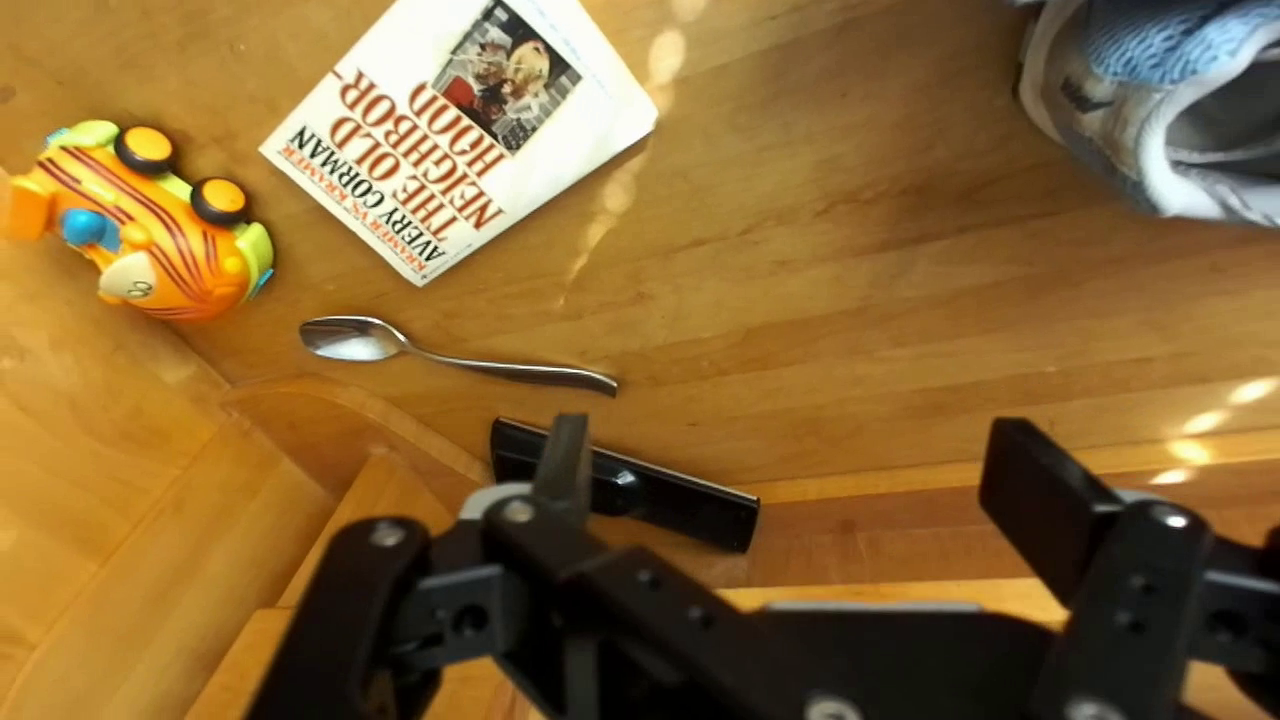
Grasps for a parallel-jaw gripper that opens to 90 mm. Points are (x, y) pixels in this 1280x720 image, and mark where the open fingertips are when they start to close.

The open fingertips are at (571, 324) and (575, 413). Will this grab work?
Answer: No

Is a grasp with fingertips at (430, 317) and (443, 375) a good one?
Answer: Yes

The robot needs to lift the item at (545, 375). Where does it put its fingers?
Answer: [[370, 285], [392, 375]]

